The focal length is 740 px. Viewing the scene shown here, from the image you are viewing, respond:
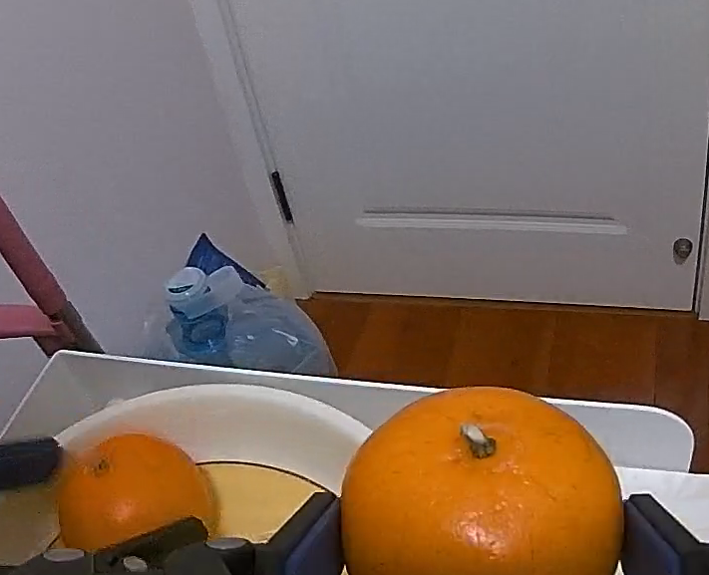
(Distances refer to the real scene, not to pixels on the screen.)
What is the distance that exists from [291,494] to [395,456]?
16.0cm

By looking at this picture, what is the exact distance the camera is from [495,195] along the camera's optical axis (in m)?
1.260

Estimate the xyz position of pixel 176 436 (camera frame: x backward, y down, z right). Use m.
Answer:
(-0.290, 0.059, -0.073)

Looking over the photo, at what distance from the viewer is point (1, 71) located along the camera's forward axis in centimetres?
82.1

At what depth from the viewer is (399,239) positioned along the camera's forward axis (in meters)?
1.395

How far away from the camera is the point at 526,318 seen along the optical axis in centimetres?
138.7

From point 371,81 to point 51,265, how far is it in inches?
22.71

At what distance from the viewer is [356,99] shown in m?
1.212

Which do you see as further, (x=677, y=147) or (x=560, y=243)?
(x=560, y=243)

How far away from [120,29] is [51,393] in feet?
2.797

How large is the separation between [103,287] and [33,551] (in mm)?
808

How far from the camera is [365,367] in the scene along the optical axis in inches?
54.96

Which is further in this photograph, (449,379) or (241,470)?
(449,379)

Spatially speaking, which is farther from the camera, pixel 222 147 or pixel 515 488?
pixel 222 147

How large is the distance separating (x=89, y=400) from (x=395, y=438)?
0.747 ft

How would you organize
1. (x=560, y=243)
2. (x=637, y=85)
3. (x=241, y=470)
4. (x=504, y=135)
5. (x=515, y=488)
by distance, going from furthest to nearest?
(x=560, y=243) → (x=504, y=135) → (x=637, y=85) → (x=241, y=470) → (x=515, y=488)

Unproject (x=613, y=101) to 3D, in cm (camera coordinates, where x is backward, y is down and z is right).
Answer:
(-106.5, -29.1, 38.7)

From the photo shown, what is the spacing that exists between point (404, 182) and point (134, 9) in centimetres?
55.3

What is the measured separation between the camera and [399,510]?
0.121 m

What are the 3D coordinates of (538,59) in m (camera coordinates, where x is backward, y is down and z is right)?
(-1.059, -0.347, 0.268)

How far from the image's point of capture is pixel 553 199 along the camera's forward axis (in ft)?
4.023

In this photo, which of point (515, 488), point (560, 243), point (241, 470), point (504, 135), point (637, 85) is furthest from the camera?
point (560, 243)

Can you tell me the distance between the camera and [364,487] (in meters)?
0.129
